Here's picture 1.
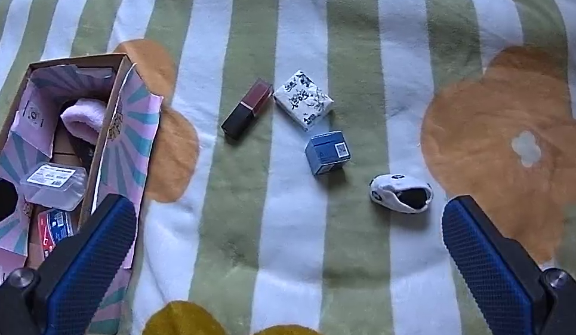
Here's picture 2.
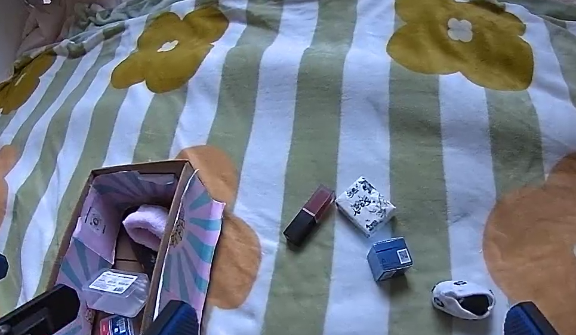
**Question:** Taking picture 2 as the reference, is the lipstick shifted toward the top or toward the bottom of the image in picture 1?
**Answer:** toward the top

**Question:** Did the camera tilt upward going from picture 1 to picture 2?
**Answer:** yes

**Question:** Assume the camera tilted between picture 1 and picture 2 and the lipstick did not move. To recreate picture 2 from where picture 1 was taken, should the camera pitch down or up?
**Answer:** up

